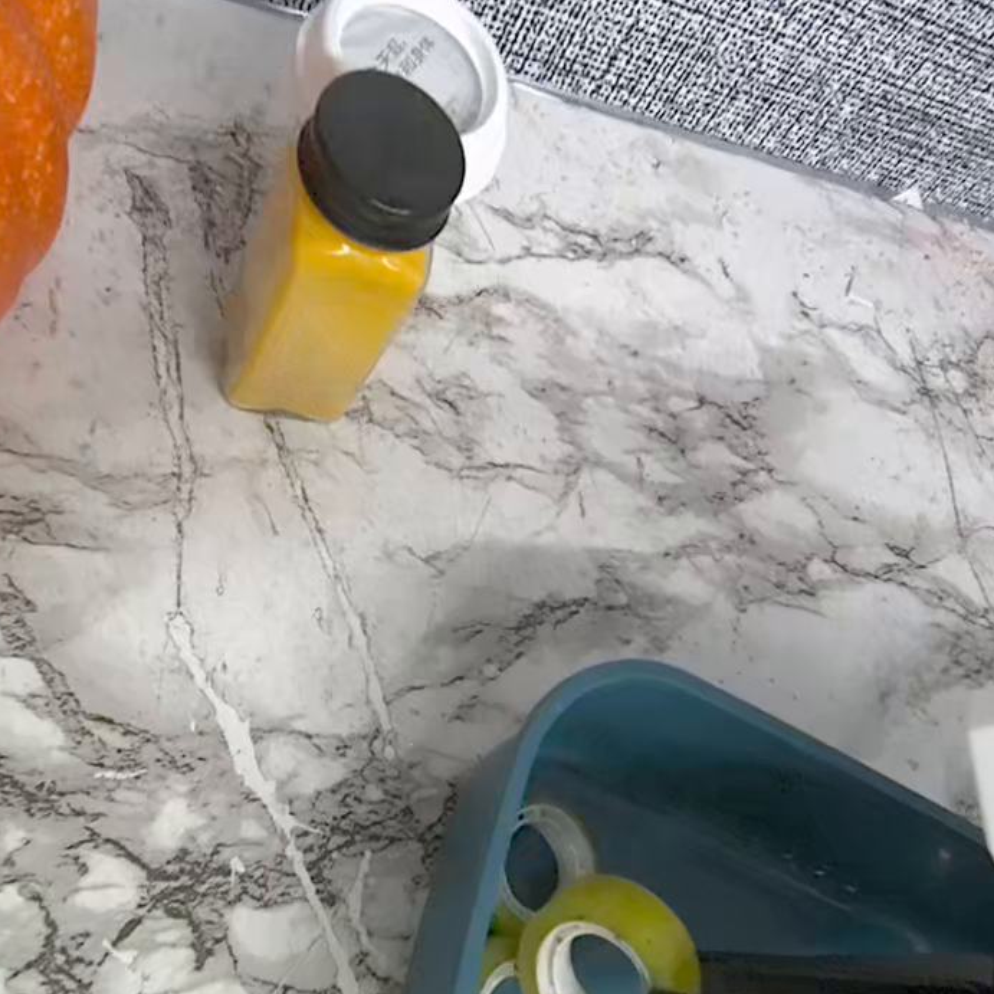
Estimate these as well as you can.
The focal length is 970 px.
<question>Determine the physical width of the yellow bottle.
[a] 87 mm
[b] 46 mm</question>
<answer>[b] 46 mm</answer>
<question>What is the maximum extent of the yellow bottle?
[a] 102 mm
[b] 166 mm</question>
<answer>[a] 102 mm</answer>
